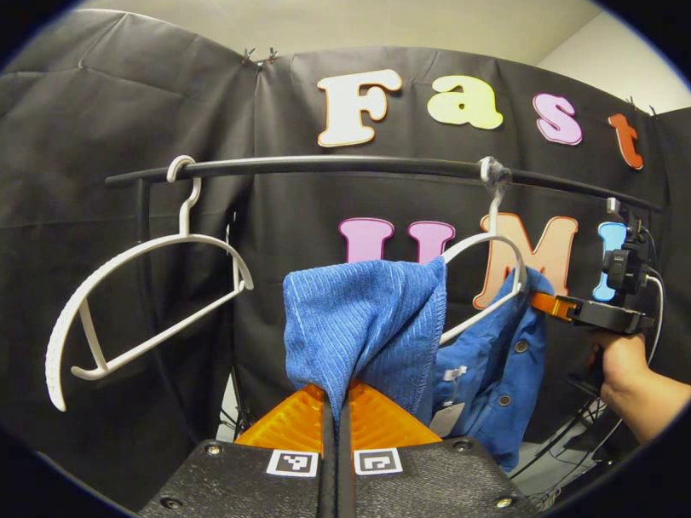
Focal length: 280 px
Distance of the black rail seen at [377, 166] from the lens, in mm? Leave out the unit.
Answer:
226
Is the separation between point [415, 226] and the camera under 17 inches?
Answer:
no
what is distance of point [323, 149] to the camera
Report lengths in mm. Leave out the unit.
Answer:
737
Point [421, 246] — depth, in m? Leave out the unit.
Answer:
0.698
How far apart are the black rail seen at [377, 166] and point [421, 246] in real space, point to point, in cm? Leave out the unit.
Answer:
50.5
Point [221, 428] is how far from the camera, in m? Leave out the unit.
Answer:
0.882
